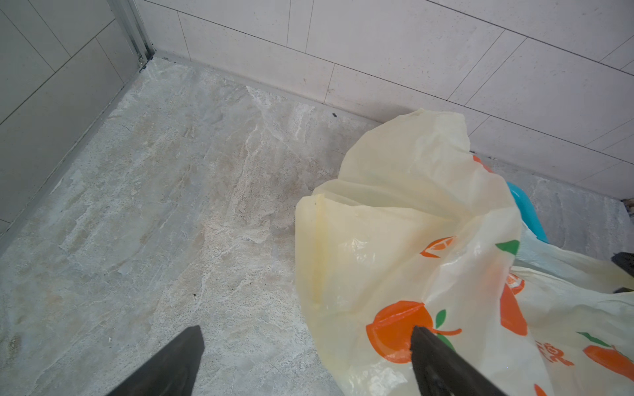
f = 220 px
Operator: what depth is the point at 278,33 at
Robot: around 40 centimeters
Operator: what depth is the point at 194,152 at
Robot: around 38 centimeters
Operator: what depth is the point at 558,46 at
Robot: around 34 centimeters
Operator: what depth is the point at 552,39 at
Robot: around 34 centimeters
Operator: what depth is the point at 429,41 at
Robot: around 38 centimeters
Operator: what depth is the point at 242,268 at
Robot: around 32 centimeters
